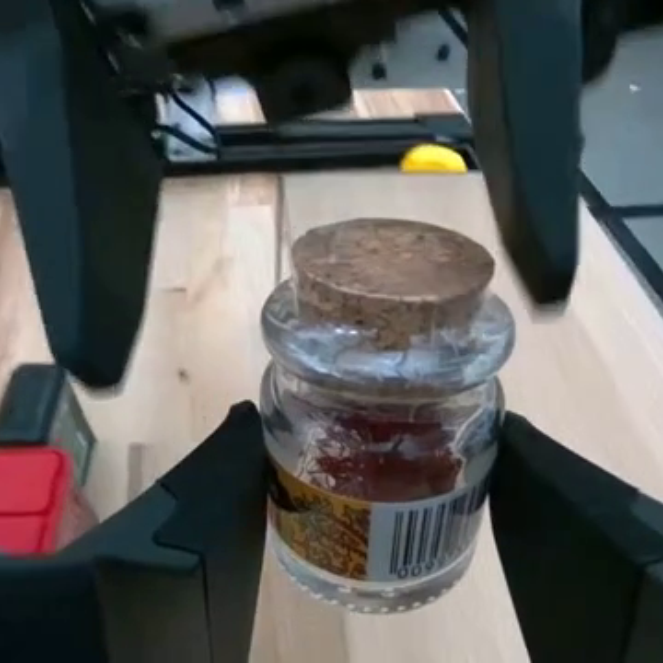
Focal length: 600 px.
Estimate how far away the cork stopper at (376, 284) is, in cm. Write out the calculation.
Physical size ≈ 2.6 cm
Edges: (297, 284), (487, 284)
Apparent size = 487 - 297 = 190 px
Depth = focal length × physical size / apparent size = 600 × 2.6 / 190 = 8.2 cm
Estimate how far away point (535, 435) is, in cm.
9.5
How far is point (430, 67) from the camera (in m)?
2.603
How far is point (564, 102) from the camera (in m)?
0.075
